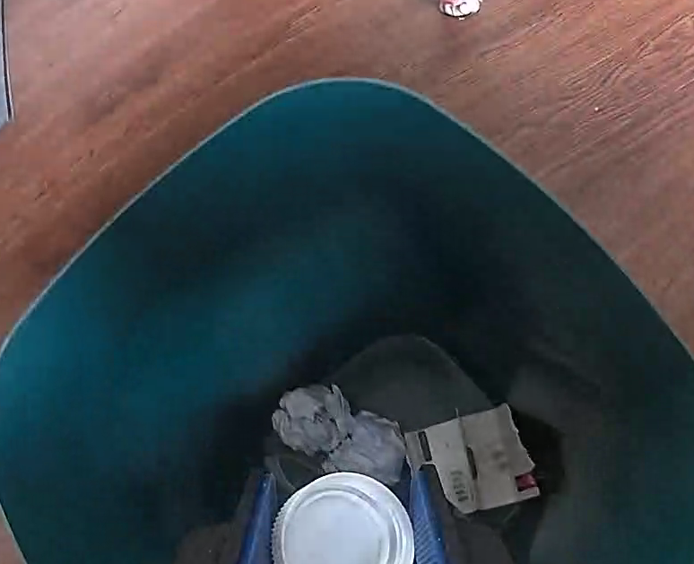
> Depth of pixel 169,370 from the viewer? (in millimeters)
Around 290 mm.
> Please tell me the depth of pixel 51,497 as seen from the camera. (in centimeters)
I'd say 19.5 cm.
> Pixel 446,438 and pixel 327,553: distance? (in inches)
Somewhere around 12.1 in.
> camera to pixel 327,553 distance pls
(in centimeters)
11.1 cm from the camera.
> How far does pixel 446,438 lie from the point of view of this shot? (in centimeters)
About 40.3 cm.
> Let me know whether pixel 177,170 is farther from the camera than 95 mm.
yes
